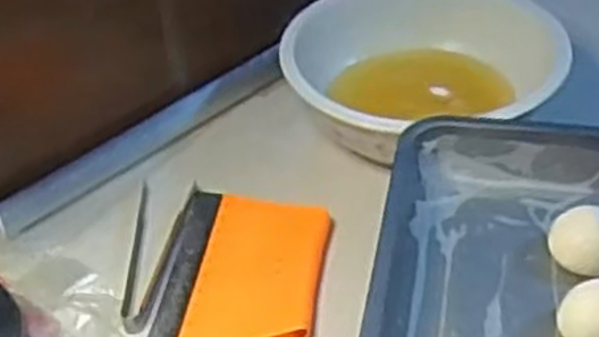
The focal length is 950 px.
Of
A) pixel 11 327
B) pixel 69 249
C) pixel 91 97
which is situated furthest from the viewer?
pixel 91 97

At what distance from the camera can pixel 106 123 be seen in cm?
100.1

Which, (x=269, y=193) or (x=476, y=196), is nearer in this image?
(x=476, y=196)

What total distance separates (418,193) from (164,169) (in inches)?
10.48

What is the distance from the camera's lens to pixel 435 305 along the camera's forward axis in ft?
2.269

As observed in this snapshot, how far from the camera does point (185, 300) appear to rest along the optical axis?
779 mm

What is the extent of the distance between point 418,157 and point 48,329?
1.093ft

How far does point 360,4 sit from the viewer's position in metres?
0.978

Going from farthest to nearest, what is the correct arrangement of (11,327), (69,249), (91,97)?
(91,97) > (69,249) > (11,327)

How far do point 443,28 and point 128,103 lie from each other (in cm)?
33.8

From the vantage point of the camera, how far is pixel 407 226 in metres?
0.737

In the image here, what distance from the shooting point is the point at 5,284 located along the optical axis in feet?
2.593

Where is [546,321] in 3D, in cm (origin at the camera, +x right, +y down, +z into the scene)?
(17.3, 10.8, 67.1)

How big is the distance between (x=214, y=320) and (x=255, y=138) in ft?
0.793

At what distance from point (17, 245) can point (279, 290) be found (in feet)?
0.800

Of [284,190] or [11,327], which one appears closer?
[11,327]

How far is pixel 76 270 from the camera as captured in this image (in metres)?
0.812

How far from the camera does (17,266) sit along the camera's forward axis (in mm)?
817

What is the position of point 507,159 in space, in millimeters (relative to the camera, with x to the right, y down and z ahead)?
(173, -7, 805)

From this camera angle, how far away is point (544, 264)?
717 millimetres

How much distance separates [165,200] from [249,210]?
82 millimetres

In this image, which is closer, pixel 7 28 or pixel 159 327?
pixel 159 327

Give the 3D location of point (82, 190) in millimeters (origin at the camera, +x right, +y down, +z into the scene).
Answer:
(-205, 21, 892)
